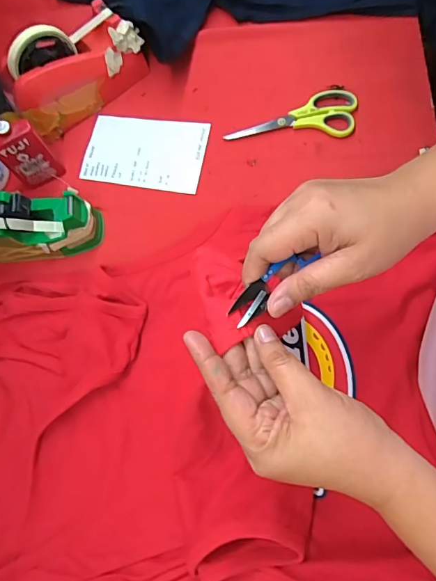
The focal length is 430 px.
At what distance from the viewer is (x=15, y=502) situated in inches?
19.30

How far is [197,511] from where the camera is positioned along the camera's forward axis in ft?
1.425

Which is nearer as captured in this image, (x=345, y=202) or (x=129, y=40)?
(x=345, y=202)

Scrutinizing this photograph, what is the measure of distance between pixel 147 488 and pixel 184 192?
0.367 meters

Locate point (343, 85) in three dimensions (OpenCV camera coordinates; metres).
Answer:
(0.181, -0.293, 0.603)

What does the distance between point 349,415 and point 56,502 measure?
14.70 inches

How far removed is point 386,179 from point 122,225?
1.227 ft

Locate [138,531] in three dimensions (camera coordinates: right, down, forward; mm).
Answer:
(-82, 256, 474)

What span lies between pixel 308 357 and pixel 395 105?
376 mm

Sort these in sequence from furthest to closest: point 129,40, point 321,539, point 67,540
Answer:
point 129,40 > point 67,540 > point 321,539

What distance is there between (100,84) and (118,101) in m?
0.038

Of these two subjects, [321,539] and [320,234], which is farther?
[321,539]

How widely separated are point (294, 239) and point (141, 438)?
0.332 m

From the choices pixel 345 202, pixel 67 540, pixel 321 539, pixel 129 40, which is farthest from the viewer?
pixel 129 40

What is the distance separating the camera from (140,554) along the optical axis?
464 millimetres

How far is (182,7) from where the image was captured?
2.132 ft

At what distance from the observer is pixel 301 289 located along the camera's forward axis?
0.293 metres

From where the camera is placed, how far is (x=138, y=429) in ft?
1.677

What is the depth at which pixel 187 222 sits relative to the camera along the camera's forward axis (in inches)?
22.89

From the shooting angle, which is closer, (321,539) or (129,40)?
(321,539)

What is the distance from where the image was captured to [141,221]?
1.926 feet

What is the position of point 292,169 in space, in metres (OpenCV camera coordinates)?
(0.106, -0.169, 0.593)

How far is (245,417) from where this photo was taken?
0.902 ft
